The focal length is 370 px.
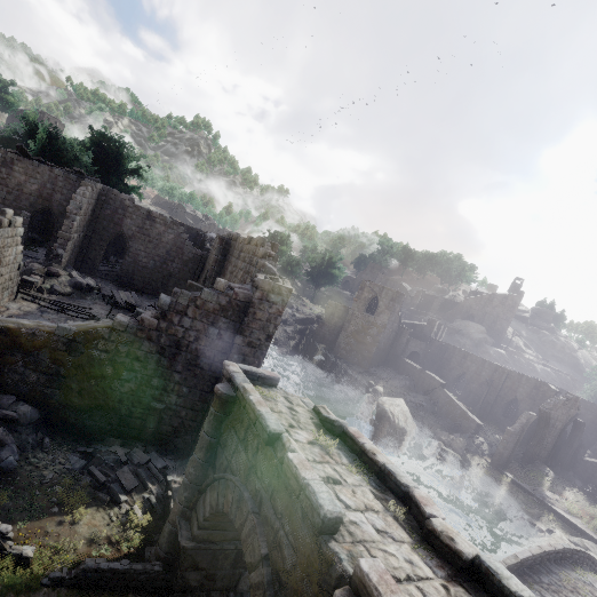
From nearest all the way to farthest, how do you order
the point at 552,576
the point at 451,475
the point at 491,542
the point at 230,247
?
the point at 552,576
the point at 230,247
the point at 491,542
the point at 451,475

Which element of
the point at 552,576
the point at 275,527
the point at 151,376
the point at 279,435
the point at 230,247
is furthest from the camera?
the point at 230,247

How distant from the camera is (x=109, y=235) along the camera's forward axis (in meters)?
28.9

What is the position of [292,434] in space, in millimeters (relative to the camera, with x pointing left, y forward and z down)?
(139, 7443, 2847)

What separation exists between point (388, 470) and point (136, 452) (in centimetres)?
915

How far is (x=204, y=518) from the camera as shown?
7761 millimetres

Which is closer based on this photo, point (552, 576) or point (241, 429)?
point (241, 429)

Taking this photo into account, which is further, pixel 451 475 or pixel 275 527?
pixel 451 475

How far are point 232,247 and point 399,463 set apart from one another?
2279cm

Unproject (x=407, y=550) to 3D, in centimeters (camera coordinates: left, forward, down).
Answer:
(-156, 506, 362)

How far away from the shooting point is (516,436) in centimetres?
3266

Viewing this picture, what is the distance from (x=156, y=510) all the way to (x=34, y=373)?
232 inches

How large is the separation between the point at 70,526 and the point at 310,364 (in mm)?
39629

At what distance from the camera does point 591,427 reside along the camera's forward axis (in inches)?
1770

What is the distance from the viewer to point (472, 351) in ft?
246

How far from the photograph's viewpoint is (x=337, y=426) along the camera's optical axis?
817 cm

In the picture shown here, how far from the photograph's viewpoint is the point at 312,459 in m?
6.69

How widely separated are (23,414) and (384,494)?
36.3ft

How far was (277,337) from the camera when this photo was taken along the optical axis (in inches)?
2047

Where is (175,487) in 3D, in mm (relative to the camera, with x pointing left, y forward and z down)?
(3351, 9479, 5171)

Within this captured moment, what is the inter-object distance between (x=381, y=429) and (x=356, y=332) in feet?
64.9

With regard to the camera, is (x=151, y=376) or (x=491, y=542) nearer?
(x=151, y=376)

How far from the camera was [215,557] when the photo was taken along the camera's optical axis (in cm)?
841
